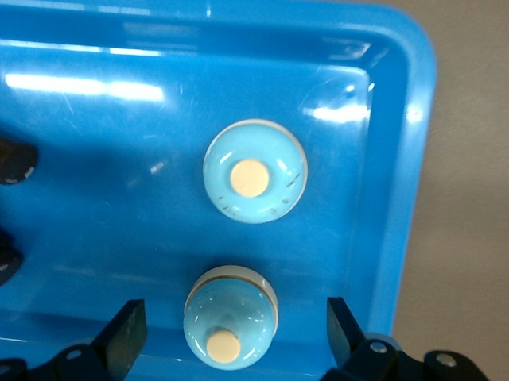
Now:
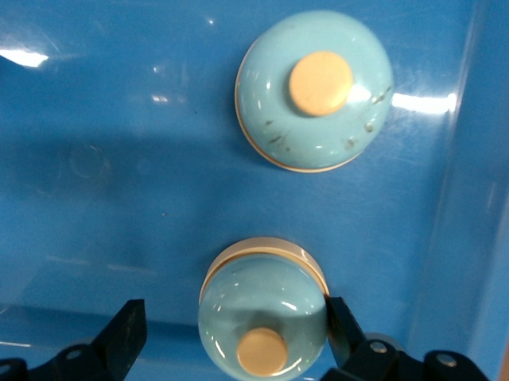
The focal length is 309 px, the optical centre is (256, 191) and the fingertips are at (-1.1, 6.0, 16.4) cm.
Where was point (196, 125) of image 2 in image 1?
[180, 188]
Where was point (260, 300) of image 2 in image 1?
[225, 310]
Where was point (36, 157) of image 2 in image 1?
[65, 209]
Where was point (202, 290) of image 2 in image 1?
[187, 302]
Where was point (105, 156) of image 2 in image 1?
[114, 208]
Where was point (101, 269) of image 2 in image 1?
[106, 283]
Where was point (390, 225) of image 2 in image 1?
[318, 256]
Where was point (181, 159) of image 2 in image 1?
[169, 211]
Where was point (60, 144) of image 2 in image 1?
[84, 200]
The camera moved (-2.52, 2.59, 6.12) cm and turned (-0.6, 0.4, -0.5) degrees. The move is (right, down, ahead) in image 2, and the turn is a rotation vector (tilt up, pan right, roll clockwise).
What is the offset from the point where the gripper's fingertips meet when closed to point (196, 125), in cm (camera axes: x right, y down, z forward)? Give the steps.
Match in image 1: (180, 188)
Lens distortion: small
Corrected for the turn = (180, 188) rotated by (0.6, -0.4, 0.5) degrees = (178, 184)
Disparity in y = 184 - 125 = 59 px
Pixels from centre = 184 - 191 = -7 px
Depth = (focal length · move down - pixels from centre · move ahead) / disparity = (309 · 2.59 - (-7) · 6.12) / 59 = (800.31 - (-42.84)) / 59 = 843.15 / 59 = 14.3 cm
Right of the camera = (x - centre x) · depth / focal length = (196 - 256) · 14.3 / 309 = -2.8 cm
Down from the camera = (y - centre y) · depth / focal length = (125 - 191) · 14.3 / 309 = -3.1 cm
From the fingertips = (right, down, depth) - fingertips = (-2.8, -3.1, 14.3) - (-1.1, 6.0, 16.4) = (-1.7, -9.1, -2.1) cm
Would the fingertips close on that exact spot? no
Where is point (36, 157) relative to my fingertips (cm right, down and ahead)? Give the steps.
Match in image 1: (65, 209)
Lens distortion: small
Corrected for the turn = (65, 209) rotated by (0.6, -0.4, 0.5) degrees = (62, 204)
Disparity in y = 204 - 157 = 47 px
Pixels from centre = 204 - 191 = 13 px
Depth = (focal length · move down - pixels from centre · move ahead) / disparity = (309 · 2.59 - 13 · 6.12) / 47 = (800.31 - 79.56) / 47 = 720.75 / 47 = 15.3 cm
Right of the camera ≈ -11.1 cm
Down from the camera ≈ -1.7 cm
From the fingertips = (right, down, depth) - fingertips = (-11.1, -1.7, 15.3) - (-1.1, 6.0, 16.4) = (-10.0, -7.7, -1.1) cm
Would the fingertips close on that exact spot? no
